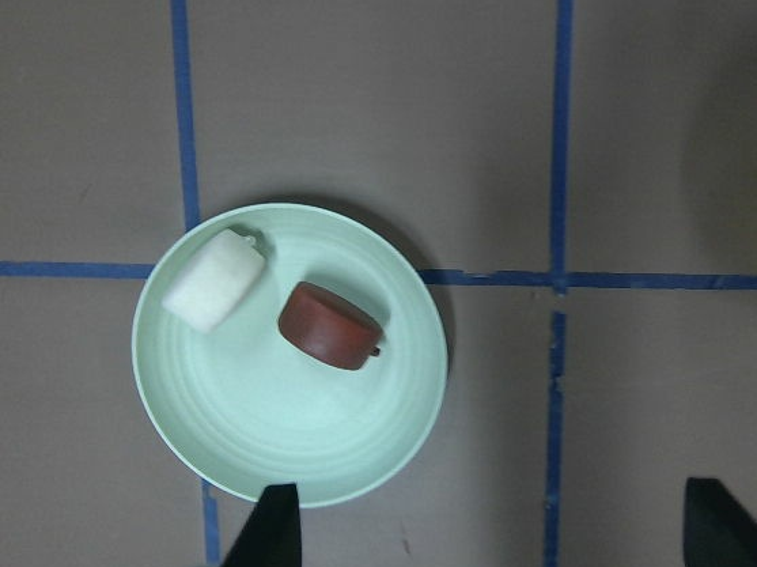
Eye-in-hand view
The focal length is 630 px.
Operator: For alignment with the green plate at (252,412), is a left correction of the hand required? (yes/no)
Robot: yes
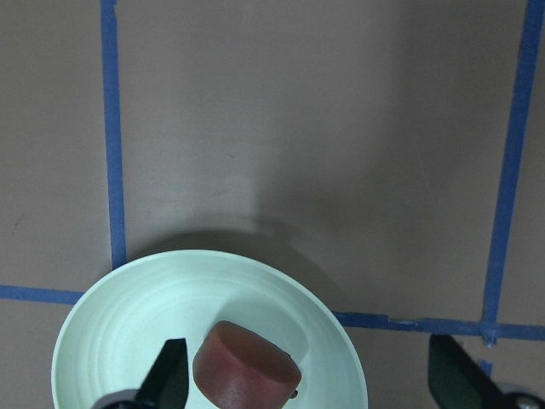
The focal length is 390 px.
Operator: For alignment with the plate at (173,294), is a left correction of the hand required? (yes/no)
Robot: yes
